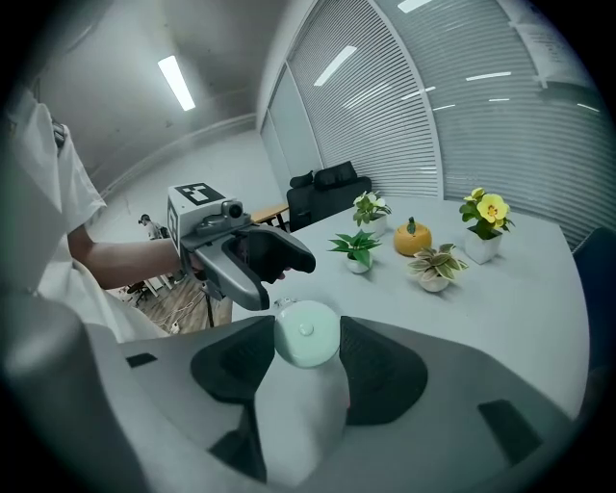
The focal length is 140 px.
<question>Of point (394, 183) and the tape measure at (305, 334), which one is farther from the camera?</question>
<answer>point (394, 183)</answer>
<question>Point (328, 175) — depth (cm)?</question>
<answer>109.1 cm</answer>
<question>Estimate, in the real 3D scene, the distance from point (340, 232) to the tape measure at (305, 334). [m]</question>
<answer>0.526 m</answer>
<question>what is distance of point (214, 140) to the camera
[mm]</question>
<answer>2648 mm</answer>
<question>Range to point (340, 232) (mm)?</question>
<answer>587 mm</answer>
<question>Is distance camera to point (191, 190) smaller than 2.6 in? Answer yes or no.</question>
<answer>no</answer>
